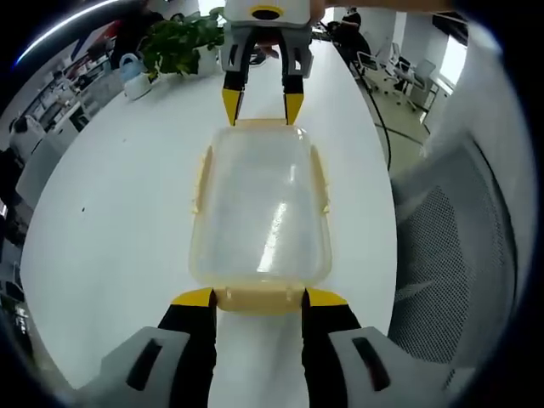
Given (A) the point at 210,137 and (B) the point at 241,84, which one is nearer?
(B) the point at 241,84

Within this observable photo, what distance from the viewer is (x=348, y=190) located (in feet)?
0.823

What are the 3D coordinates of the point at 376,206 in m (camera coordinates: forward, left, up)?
(0.238, -0.162, -0.001)

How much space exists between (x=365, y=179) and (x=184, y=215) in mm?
284

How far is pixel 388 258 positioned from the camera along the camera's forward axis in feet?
0.651

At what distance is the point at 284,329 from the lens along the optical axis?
16.6 cm

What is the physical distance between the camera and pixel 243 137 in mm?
239

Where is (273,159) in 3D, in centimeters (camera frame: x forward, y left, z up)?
(23.1, -0.6, 6.0)

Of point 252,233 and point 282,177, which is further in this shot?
point 282,177

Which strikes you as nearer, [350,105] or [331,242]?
[331,242]

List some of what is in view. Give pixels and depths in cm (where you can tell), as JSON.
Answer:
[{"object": "side latch", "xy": [201, 177]}, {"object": "potted plant", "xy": [174, 42]}, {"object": "mesh office chair", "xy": [455, 246]}, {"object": "white table", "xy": [119, 204], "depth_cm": 25.0}]

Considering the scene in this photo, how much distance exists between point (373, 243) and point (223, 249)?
0.191m

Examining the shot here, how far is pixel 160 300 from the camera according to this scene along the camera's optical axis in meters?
0.178

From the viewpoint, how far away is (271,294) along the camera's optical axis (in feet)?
0.354

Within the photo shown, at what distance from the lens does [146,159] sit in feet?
0.985

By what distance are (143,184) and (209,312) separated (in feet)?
0.947

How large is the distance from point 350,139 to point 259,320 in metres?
0.332

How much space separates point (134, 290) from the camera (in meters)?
0.181
